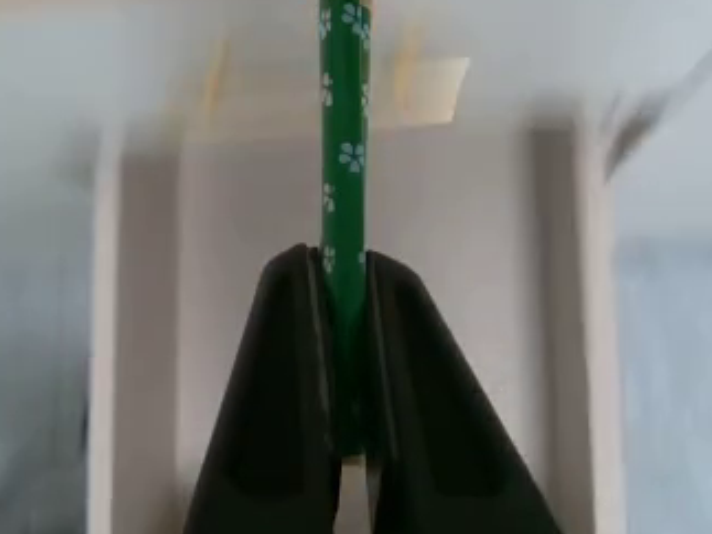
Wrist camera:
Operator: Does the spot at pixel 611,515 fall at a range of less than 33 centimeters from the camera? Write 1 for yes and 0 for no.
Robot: 0
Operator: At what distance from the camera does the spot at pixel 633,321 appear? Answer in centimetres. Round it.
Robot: 94 centimeters
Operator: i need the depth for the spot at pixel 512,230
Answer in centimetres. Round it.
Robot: 62 centimeters
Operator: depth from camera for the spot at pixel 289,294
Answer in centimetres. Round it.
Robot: 11 centimeters
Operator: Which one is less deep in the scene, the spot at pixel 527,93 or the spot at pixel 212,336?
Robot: the spot at pixel 527,93
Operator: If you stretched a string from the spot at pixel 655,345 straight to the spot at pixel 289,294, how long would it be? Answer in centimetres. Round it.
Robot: 91 centimeters
